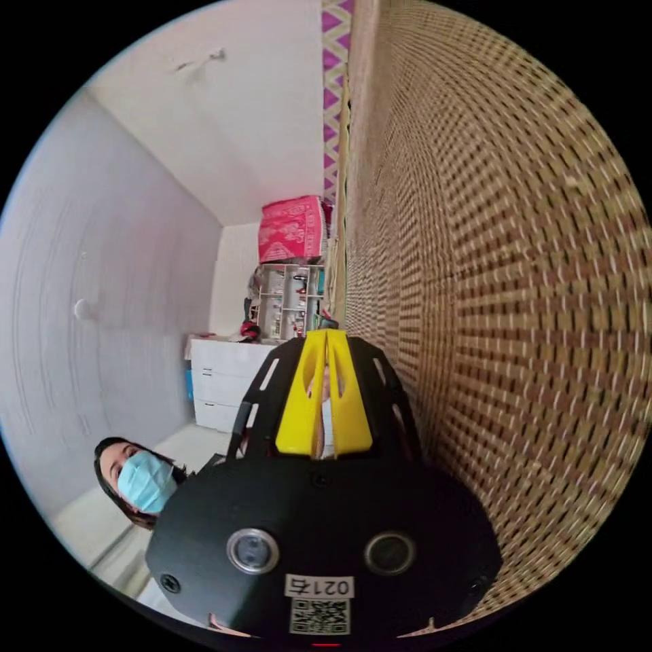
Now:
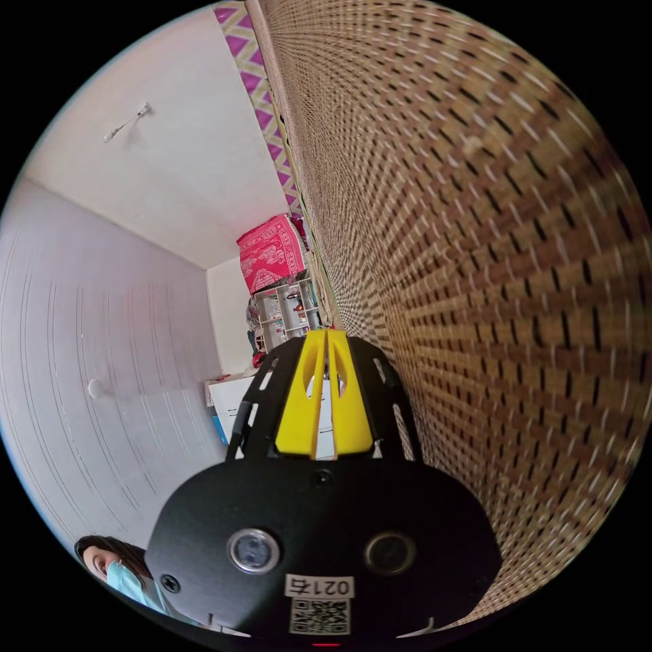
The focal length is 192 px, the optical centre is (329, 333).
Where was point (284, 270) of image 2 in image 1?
[300, 250]
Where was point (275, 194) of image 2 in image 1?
[315, 174]
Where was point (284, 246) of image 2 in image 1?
[306, 227]
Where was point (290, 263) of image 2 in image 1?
[307, 245]
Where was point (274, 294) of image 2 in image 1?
[282, 270]
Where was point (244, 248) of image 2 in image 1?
[267, 217]
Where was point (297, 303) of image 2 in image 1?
[302, 286]
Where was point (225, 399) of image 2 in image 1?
[205, 357]
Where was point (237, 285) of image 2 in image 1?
[249, 250]
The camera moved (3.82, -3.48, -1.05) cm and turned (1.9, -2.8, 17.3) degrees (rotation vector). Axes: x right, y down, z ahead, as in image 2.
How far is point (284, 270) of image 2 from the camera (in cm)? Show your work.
In image 1: (300, 250)
Lens distortion: small
Corrected for the turn = (300, 250) rotated by (-1.9, 2.8, -17.3) degrees = (288, 269)
Shift in x = 288 - 284 = 4 px, too small to triangulate
Estimated depth ~ 282.9 cm
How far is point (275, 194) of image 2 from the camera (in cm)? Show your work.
In image 1: (315, 174)
Lens distortion: too large to triangulate
Estimated depth ~ 216.3 cm
